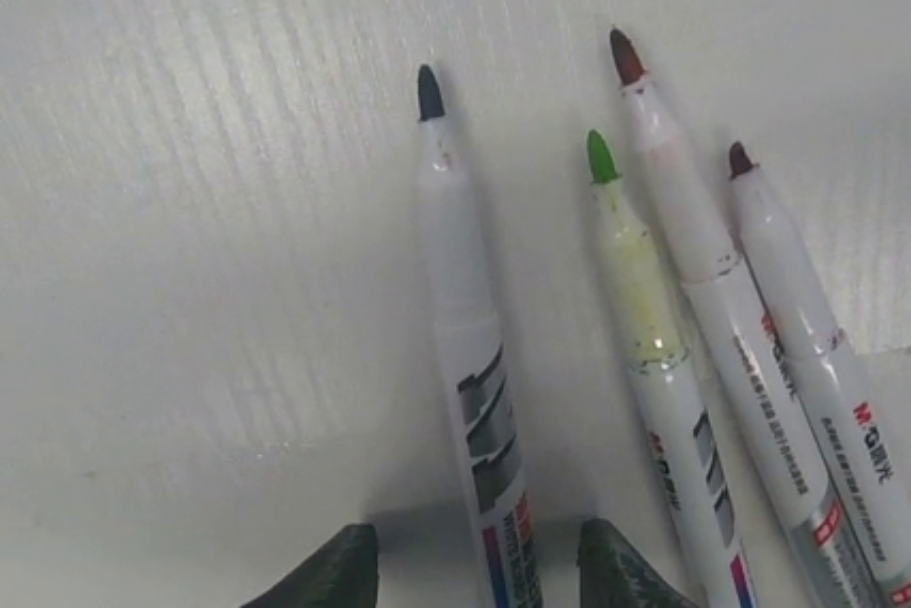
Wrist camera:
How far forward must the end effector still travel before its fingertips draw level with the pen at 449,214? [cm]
approx. 2.0 cm
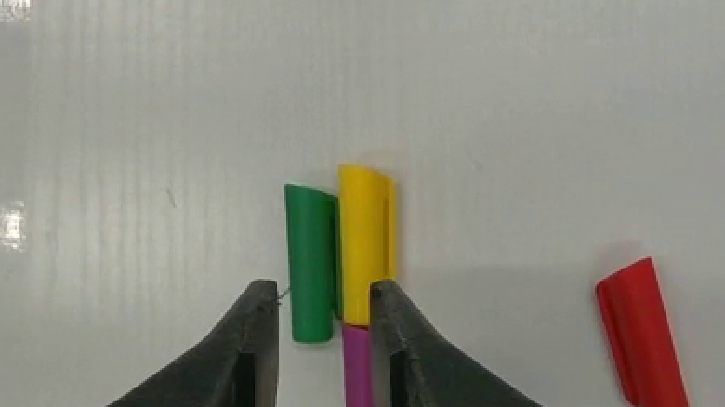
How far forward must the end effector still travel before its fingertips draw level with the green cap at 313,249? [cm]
approx. 3.2 cm
